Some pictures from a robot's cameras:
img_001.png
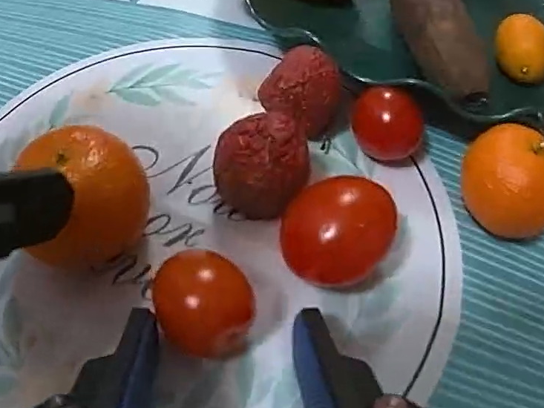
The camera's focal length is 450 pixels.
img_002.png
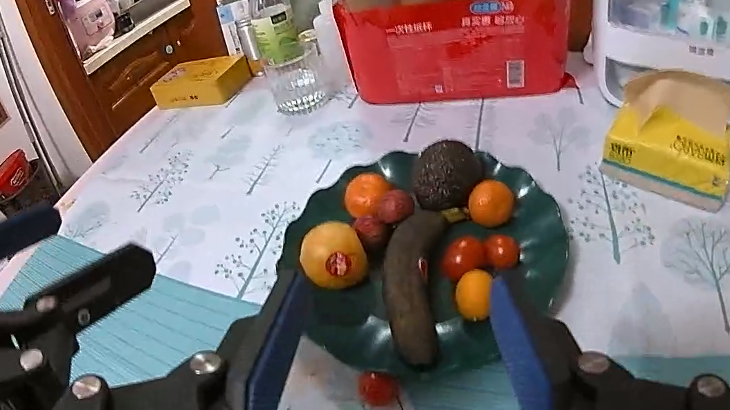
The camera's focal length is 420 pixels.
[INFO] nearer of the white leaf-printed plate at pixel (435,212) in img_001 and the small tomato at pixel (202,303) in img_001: the small tomato
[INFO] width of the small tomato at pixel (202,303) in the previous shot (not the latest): 27 mm
